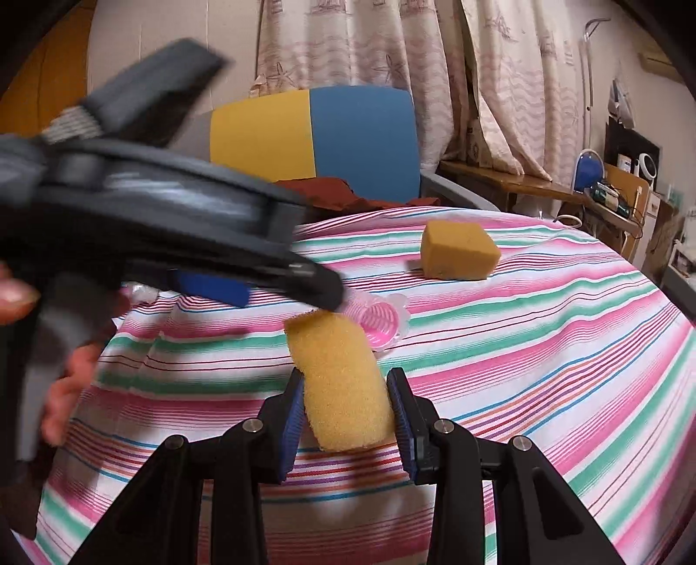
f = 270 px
> Please tell me whether pixel (512, 294) or pixel (349, 224) is farther from the camera.
Ranking pixel (512, 294) and pixel (349, 224) by depth, the farther comes out as pixel (349, 224).
> From pixel (512, 294), how far is pixel (281, 425)?
Pixel (512, 294) and pixel (281, 425) are 260 mm apart.
> Find the distance between pixel (519, 217) and the camera.
The distance from the camera to pixel (519, 217) comes out to 405 mm.
> Please report the distance between the lens and pixel (520, 113).
The camera is separated from pixel (520, 113) by 785 mm.
> Relative to pixel (281, 425), how far back does pixel (429, 310) sit?
Pixel (429, 310) sits deeper in the scene than pixel (281, 425), by 156 mm.
> How much distance separates the camera from pixel (471, 349)?
The z-distance from the camera to pixel (471, 349) is 190 mm.
